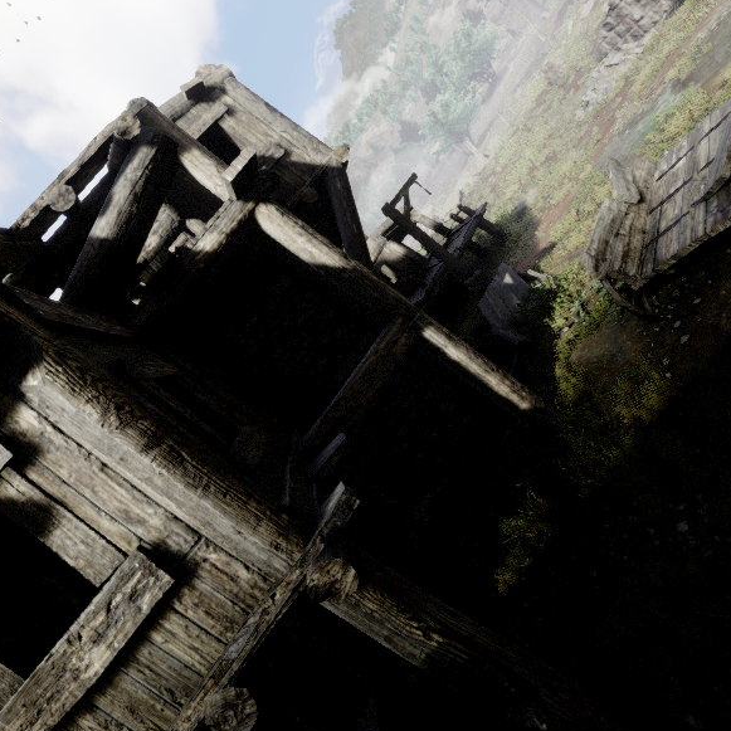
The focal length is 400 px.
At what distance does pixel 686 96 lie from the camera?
8.50 m

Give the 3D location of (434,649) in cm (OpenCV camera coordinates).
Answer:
(47, 193, 281)

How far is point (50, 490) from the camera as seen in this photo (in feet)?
8.61

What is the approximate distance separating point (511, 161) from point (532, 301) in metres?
19.6

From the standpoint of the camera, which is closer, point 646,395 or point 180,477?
point 180,477

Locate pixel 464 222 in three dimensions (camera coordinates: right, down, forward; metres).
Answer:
(4.36, -6.35, 17.68)

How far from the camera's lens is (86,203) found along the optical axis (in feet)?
22.4

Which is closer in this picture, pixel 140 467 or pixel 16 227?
pixel 140 467

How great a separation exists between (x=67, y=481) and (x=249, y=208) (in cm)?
386

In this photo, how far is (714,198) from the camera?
439 centimetres

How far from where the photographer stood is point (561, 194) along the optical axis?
42.8 feet

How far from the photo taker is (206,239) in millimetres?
5090

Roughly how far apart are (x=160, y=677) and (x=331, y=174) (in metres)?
7.72

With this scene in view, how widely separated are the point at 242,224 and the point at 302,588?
4.37 metres

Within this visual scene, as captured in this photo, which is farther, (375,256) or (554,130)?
(554,130)

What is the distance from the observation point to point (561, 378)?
6.44 metres

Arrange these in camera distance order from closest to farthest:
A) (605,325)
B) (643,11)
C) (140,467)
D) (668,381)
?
(140,467), (668,381), (605,325), (643,11)

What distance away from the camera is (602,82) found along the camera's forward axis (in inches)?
622

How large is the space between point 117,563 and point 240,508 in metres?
0.84

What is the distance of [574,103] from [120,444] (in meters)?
24.2

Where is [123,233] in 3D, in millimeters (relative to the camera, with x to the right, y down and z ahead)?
(-3006, -1648, 4896)

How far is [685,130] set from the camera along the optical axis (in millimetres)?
7836

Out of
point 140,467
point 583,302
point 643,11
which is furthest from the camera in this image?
point 643,11
